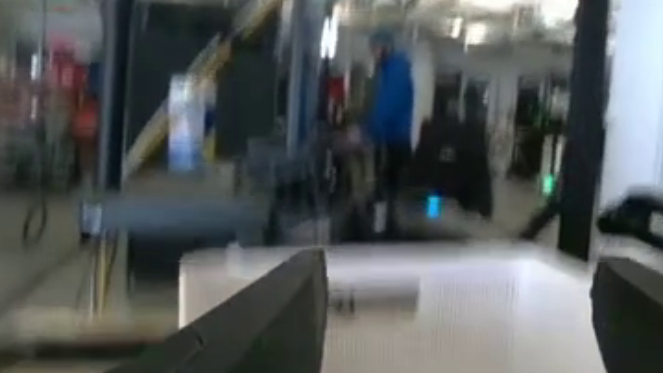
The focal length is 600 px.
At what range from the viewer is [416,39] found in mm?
4464

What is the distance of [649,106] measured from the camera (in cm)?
307.7

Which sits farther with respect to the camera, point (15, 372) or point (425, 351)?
point (15, 372)

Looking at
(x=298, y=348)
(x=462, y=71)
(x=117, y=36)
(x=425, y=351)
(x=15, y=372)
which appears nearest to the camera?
(x=298, y=348)

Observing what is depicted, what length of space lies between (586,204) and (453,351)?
40.7 centimetres

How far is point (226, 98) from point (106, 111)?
0.286 metres

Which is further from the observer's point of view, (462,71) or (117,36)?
(462,71)

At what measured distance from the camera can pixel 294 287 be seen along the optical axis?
9.0 centimetres

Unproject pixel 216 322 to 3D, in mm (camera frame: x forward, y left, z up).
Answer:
(78, 14, -17)

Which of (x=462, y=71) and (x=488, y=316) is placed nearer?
(x=488, y=316)

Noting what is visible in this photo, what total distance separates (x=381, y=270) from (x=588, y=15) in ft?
1.332

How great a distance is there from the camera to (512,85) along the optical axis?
173.04 inches

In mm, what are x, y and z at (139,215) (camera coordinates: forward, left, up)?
(1063, 321, -48)

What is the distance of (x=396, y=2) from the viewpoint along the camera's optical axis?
14.529 ft

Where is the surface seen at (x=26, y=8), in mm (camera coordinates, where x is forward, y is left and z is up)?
(3652, 1743, 1033)

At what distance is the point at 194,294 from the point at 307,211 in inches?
15.21

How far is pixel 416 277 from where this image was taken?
45.3 centimetres

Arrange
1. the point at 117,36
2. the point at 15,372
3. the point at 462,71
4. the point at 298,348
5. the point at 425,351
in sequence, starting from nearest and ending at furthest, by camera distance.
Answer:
1. the point at 298,348
2. the point at 425,351
3. the point at 15,372
4. the point at 117,36
5. the point at 462,71

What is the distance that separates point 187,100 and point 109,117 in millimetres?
202

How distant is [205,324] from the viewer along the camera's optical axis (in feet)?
0.256

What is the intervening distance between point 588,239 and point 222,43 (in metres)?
1.002

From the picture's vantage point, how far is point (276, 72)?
1.513 m

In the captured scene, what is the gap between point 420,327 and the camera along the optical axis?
0.457 metres
